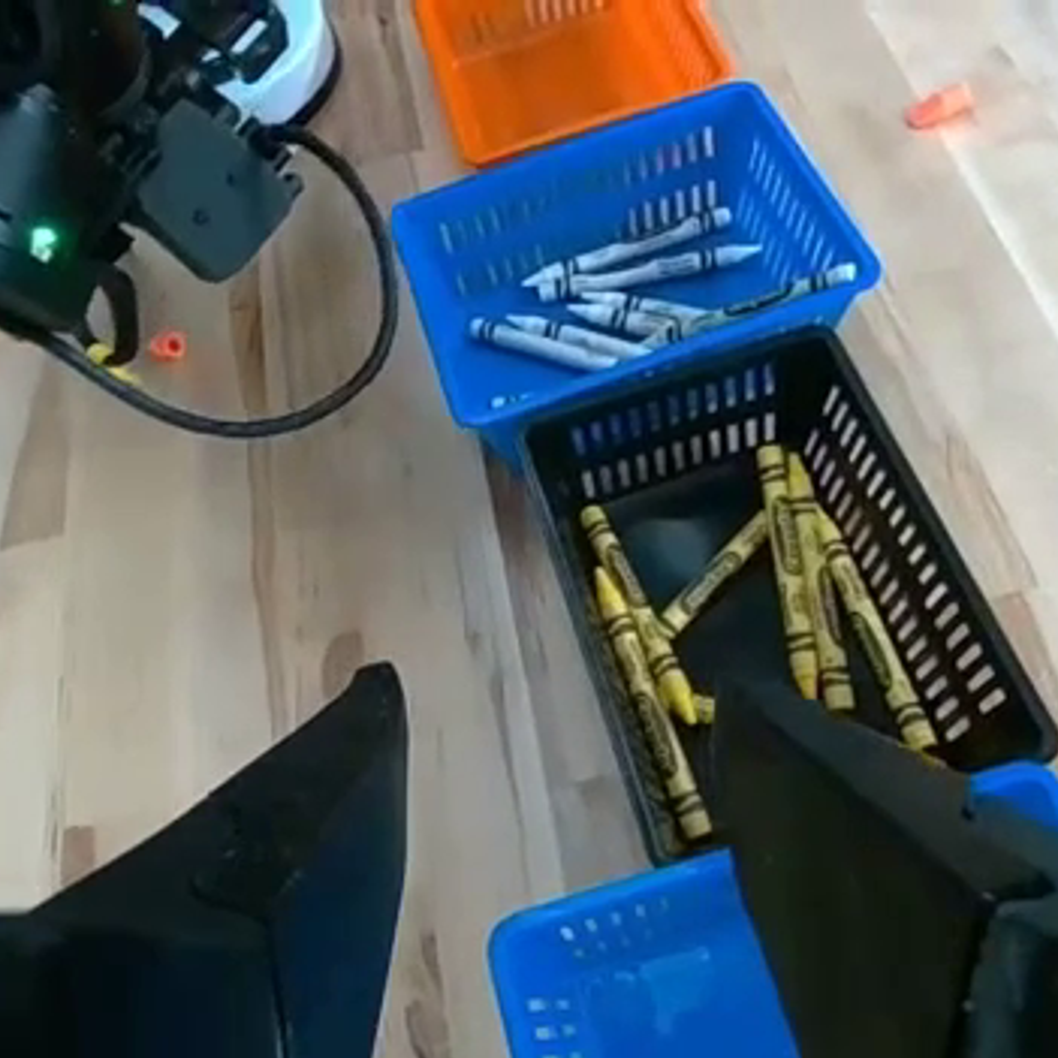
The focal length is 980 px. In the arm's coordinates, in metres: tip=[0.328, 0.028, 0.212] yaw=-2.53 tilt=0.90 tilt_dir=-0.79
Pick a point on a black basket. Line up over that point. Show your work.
Black basket: at (797, 607)
Spot straight below the gripper: (668, 945)
Gap right in the image ≈ 0.052 m
Gap up in the image ≈ 0.105 m
Image right, in the arm's axes = (cos(yaw), sin(yaw)) = (cos(-2.53), sin(-2.53)) = (-0.819, -0.574)
Image up, in the arm's axes = (-sin(yaw), cos(yaw)) = (0.574, -0.819)
Move = gap right * image right + gap up * image up = 0.052 * (-0.819, -0.574) + 0.105 * (0.574, -0.819) = (0.018, -0.116) m
Target = tip + move = (0.328, 0.028) + (0.018, -0.116) = (0.346, -0.088) m
Distance to move = sqrt(0.018^2 + (-0.116)^2) = 0.117 m
Lined up before moving (within 0.02 m)? 0.117 >= 0.02, so no
